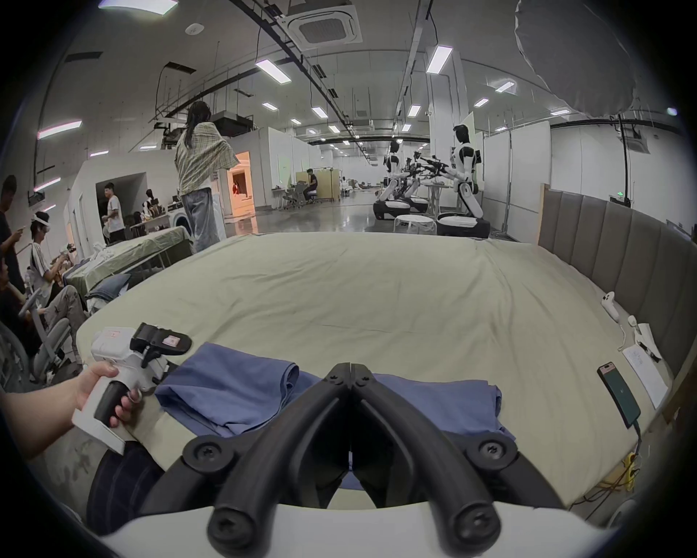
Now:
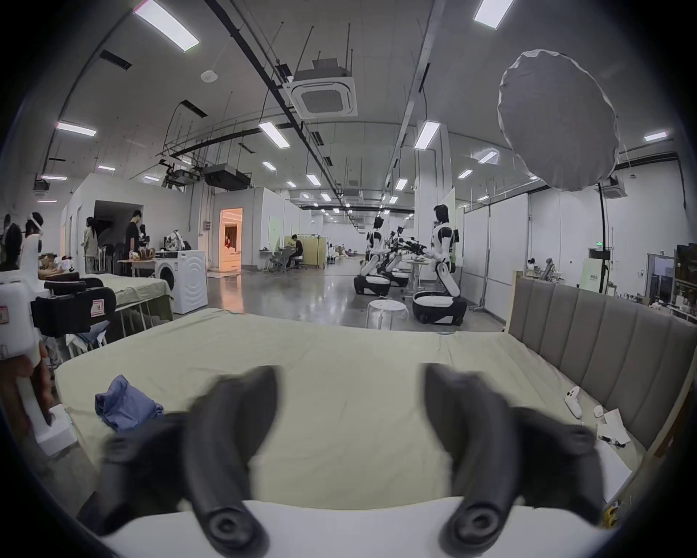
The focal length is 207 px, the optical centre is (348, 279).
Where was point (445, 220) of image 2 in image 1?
[466, 141]
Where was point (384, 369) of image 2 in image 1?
[429, 259]
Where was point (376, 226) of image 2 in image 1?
[392, 150]
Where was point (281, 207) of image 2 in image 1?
[289, 145]
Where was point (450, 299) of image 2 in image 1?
[474, 219]
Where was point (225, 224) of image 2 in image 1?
[232, 172]
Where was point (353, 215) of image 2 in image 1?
[364, 147]
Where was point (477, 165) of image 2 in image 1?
[494, 93]
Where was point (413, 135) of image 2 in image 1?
[423, 61]
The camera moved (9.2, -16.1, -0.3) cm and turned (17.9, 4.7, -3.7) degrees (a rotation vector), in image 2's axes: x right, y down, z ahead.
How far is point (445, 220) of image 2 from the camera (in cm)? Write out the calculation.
Same point in image 1: (466, 141)
Lens distortion: too large to triangulate
Depth by eye ~ 245.4 cm
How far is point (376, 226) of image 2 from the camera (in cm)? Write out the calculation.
Same point in image 1: (392, 150)
Lens distortion: too large to triangulate
Depth by eye ~ 402.9 cm
